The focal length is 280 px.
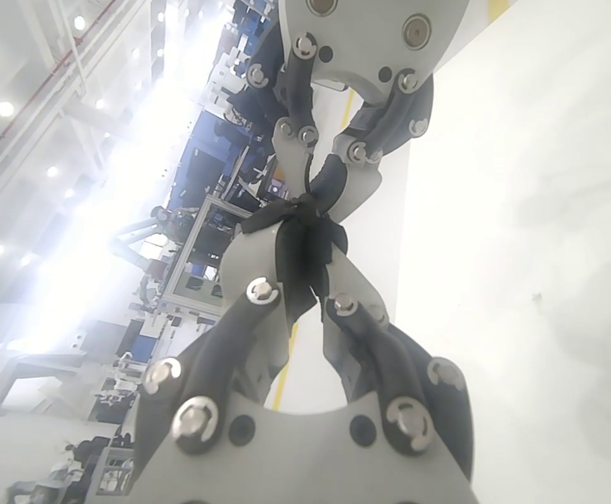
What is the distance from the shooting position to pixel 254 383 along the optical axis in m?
0.086

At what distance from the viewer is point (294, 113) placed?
0.115 metres

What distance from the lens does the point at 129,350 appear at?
230.51 inches

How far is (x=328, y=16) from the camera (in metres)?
0.098

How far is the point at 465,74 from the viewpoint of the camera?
0.456m

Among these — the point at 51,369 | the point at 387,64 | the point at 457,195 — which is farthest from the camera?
the point at 51,369

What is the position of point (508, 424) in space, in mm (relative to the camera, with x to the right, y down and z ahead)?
(182, 153, 264)

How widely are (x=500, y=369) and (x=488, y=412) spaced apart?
0.041 metres

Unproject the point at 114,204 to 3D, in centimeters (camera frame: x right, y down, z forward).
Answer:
(-368.1, -95.3, 541.6)

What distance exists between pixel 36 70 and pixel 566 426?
7.226 m

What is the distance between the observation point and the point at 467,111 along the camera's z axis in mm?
426

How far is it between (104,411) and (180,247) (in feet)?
13.708

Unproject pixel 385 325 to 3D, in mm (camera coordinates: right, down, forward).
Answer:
(24, 22, 87)

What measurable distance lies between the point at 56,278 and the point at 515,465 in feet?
23.836

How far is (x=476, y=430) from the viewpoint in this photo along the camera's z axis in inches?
11.20

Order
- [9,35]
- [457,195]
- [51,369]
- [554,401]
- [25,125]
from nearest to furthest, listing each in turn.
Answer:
1. [554,401]
2. [457,195]
3. [9,35]
4. [25,125]
5. [51,369]

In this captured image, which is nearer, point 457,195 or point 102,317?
point 457,195

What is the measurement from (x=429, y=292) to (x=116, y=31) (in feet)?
23.841

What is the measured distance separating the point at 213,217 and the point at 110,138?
416.7 centimetres

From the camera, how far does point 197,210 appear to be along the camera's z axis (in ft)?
11.264

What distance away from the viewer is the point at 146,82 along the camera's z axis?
5697mm

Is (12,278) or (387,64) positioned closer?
(387,64)

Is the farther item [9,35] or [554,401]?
[9,35]
